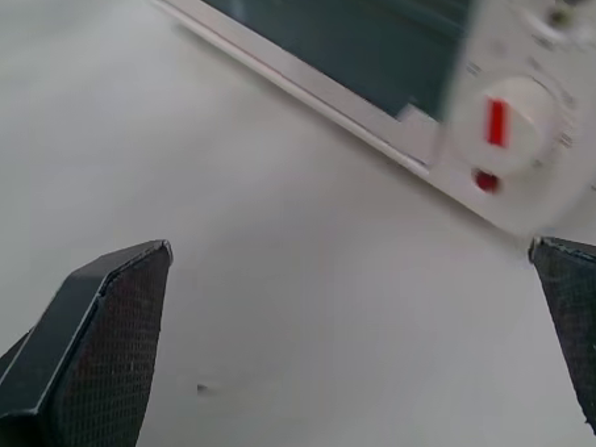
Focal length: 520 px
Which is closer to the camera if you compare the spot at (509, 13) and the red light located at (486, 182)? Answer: the spot at (509, 13)
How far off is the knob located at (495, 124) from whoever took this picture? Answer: 8.1 inches
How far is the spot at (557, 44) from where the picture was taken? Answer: 6.9 inches
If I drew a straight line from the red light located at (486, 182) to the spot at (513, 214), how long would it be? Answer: 0.8 inches
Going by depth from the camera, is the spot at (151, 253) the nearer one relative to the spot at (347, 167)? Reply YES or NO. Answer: YES
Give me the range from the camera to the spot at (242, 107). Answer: 13.5 inches
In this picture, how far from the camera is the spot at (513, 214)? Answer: 9.4 inches
